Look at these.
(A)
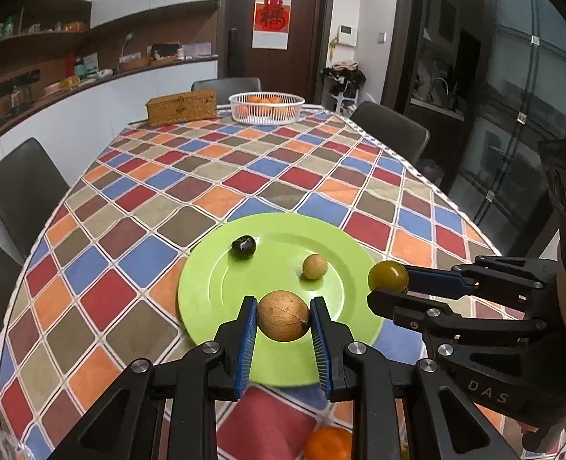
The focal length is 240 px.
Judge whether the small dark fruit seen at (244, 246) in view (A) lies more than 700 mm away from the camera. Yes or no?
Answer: No.
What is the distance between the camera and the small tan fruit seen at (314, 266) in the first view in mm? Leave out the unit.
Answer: 253
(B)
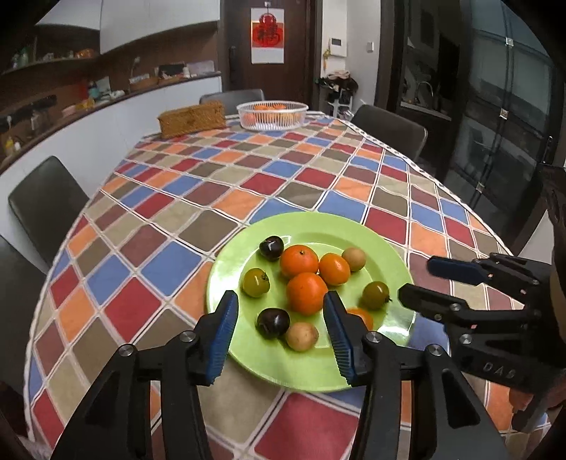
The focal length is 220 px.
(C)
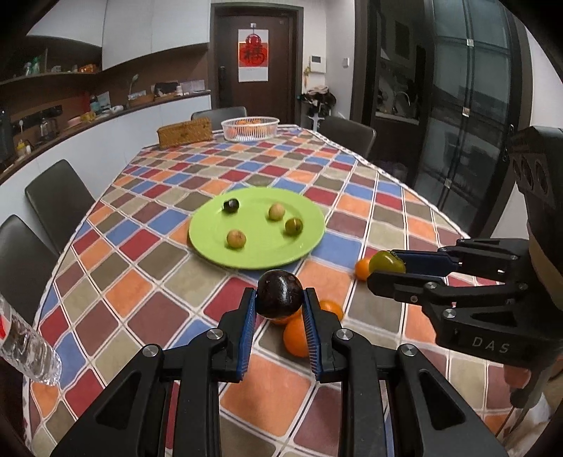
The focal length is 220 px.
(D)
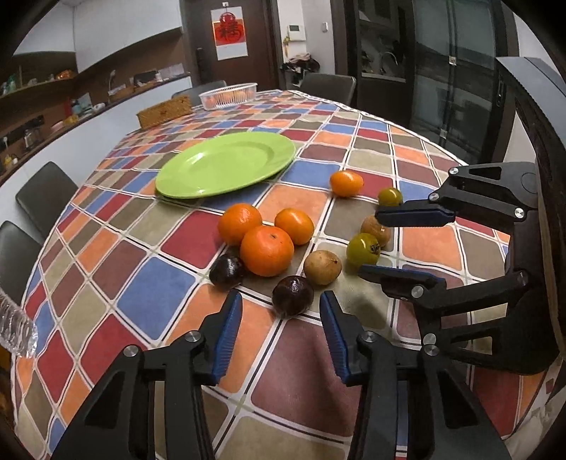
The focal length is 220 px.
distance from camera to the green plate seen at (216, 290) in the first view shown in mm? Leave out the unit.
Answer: 238
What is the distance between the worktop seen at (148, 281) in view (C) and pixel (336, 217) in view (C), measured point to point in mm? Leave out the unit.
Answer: 334
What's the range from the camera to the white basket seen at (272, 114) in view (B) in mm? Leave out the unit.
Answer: 649
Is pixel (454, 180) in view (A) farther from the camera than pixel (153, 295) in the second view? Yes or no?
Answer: Yes.
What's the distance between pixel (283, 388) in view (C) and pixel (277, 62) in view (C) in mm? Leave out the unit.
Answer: 2683
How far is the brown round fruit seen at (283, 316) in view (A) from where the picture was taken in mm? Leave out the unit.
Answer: 104
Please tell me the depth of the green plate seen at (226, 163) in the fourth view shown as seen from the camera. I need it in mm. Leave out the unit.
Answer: 320
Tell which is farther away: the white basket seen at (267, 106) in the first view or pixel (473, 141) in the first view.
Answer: pixel (473, 141) in the first view
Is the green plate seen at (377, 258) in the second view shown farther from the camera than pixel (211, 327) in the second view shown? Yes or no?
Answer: Yes.
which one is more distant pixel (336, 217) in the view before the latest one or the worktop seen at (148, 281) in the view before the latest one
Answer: pixel (336, 217) in the view before the latest one
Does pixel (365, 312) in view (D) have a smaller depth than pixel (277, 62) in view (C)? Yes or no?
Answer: Yes.
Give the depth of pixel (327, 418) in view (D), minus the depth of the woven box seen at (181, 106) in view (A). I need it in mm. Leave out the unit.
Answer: -600
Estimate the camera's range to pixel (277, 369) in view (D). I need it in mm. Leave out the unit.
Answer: 120
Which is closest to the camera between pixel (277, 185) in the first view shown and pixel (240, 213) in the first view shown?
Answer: pixel (240, 213) in the first view shown
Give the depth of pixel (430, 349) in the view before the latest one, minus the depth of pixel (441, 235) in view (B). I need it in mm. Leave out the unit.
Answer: -109
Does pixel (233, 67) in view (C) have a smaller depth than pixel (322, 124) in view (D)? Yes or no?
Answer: No.
